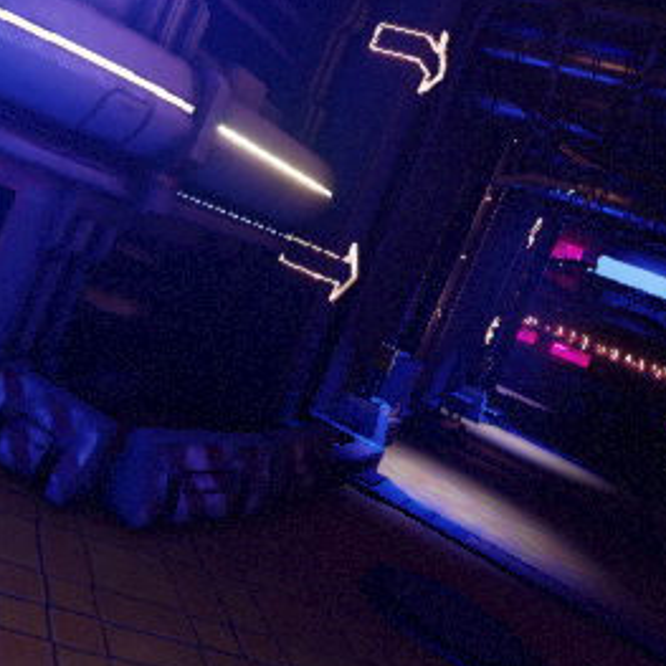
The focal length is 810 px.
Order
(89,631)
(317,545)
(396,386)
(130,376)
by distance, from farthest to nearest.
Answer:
(396,386) > (130,376) > (317,545) > (89,631)

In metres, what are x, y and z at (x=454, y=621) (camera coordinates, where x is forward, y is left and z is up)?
(10.10, -1.19, -3.11)

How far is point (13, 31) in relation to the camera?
6709 mm

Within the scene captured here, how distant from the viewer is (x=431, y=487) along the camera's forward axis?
1661 cm

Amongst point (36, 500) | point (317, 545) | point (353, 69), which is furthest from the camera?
point (353, 69)

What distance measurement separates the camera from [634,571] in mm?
17775

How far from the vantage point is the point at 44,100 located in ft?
23.7

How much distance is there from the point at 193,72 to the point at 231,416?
6.79m

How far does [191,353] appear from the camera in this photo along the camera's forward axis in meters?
13.6

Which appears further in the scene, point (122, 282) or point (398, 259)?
point (398, 259)

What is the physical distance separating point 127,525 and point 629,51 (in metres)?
12.3

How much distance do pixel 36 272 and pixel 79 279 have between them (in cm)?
71

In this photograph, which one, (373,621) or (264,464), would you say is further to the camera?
(264,464)

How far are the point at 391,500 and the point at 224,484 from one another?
4.80 meters

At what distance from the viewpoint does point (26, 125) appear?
750cm

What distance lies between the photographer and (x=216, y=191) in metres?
10.5

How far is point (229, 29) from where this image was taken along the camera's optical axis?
10.8 metres

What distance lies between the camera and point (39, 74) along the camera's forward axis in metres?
7.00

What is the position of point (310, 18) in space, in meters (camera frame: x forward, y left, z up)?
(12.79, 0.38, 5.11)

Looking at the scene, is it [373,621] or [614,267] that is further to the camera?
[614,267]

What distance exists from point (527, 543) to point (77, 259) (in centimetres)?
1004

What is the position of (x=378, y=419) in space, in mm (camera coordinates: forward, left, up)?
(16298, -694, -1521)

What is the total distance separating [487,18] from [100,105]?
1121cm
